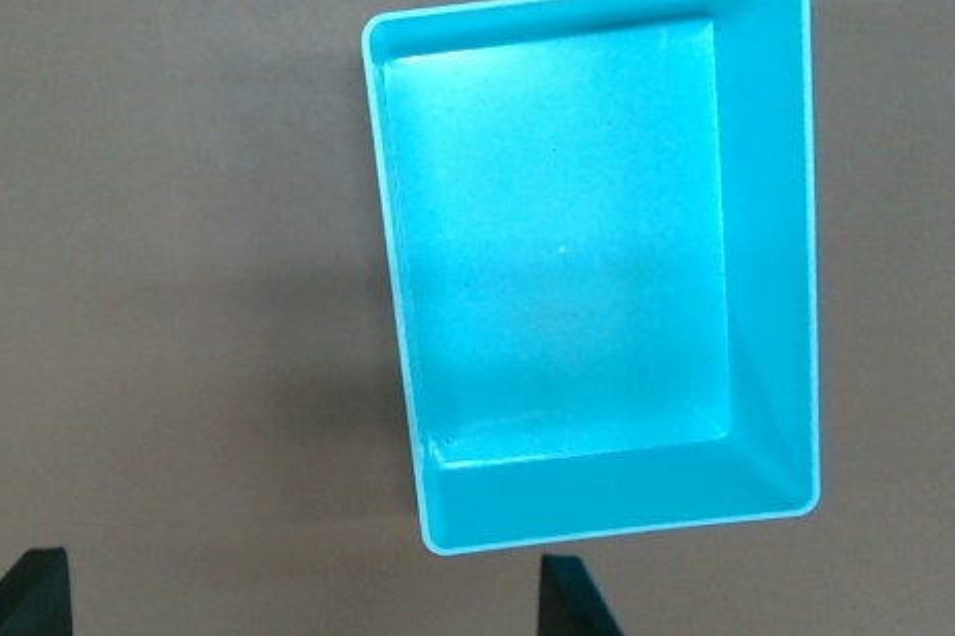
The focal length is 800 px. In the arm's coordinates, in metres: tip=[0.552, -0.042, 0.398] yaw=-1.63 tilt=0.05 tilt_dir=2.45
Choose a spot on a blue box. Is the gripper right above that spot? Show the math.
Blue box: pixel (774, 242)
Spot straight below the gripper: (359, 282)
Error right in the picture ≈ 0.256 m
Error up in the picture ≈ 0.031 m
Picture right, in the arm's axes = (cos(yaw), sin(yaw)) = (cos(-1.63), sin(-1.63)) = (-0.059, -0.998)
Picture up, in the arm's axes = (-sin(yaw), cos(yaw)) = (0.998, -0.059)
Move = error right * picture right + error up * picture up = 0.256 * (-0.059, -0.998) + 0.031 * (0.998, -0.059) = (0.016, -0.257) m
New position = tip + move = (0.552, -0.042) + (0.016, -0.257) = (0.568, -0.299) m
Length of the move = sqrt(0.016^2 + (-0.257)^2) = 0.257 m
Lined up (within 0.02 m)? 0.257 >= 0.02, so no
